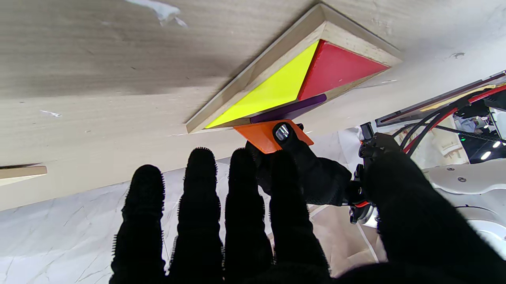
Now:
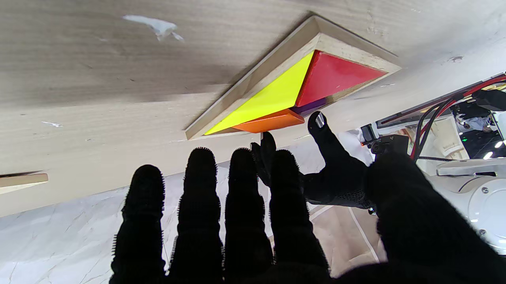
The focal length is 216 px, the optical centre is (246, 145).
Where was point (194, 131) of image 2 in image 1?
[195, 124]
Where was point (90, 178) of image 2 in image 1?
[89, 172]
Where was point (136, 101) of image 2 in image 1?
[137, 91]
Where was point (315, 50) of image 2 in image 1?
[320, 40]
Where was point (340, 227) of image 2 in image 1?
[339, 224]
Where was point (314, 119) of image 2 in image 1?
moved
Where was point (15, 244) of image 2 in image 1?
[13, 238]
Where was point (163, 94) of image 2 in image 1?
[164, 84]
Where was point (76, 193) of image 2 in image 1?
[74, 187]
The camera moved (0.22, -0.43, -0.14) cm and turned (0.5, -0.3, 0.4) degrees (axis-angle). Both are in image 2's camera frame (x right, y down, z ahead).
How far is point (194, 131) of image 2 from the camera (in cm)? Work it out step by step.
In image 1: (195, 124)
Lens distortion: small
Without the rotation = (195, 124) rotated by (-0.5, 0.3, -0.4) degrees = (196, 126)
Shift in y = 126 - 131 = -5 px, too small to triangulate
Depth ≈ 21.3 cm
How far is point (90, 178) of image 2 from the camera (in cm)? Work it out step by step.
In image 1: (89, 172)
Lens distortion: small
Without the rotation = (89, 172) rotated by (-0.5, 0.3, -0.4) degrees = (91, 175)
Shift in y = 175 - 178 = -3 px, too small to triangulate
Depth ≈ 29.4 cm
